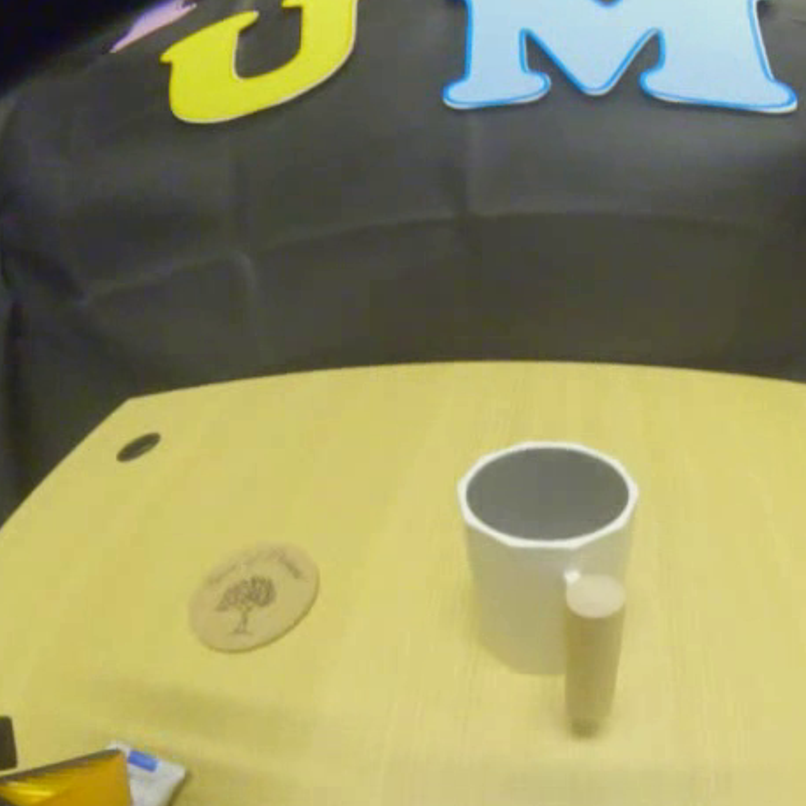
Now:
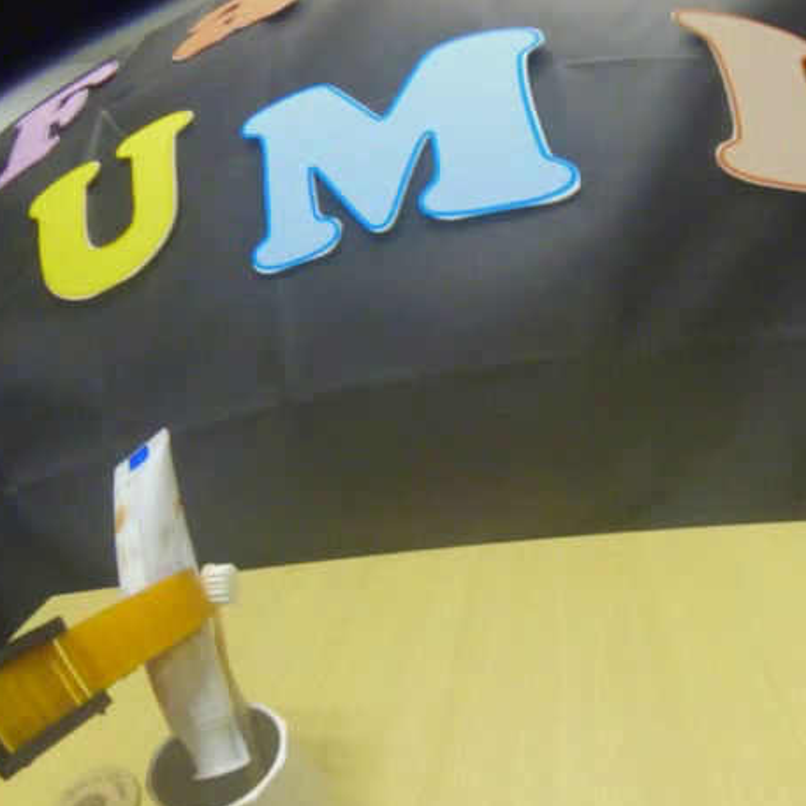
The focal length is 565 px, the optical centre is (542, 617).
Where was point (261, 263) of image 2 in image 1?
[452, 98]
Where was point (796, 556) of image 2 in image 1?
out of view
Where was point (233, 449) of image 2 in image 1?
[391, 253]
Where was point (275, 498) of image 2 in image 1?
[425, 309]
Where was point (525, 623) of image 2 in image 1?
[709, 441]
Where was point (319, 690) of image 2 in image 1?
hidden
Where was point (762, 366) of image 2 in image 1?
out of view
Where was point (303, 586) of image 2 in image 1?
[462, 391]
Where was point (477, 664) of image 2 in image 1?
[680, 466]
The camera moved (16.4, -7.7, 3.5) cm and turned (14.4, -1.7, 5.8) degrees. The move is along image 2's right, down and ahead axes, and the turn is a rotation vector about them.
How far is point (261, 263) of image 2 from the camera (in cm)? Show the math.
Same point in image 1: (452, 98)
Lens distortion: too large to triangulate
Depth by eye ≈ 43.3 cm
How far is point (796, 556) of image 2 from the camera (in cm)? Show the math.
Same point in image 1: out of view, so can't triangulate
Depth by eye ≈ 49.6 cm
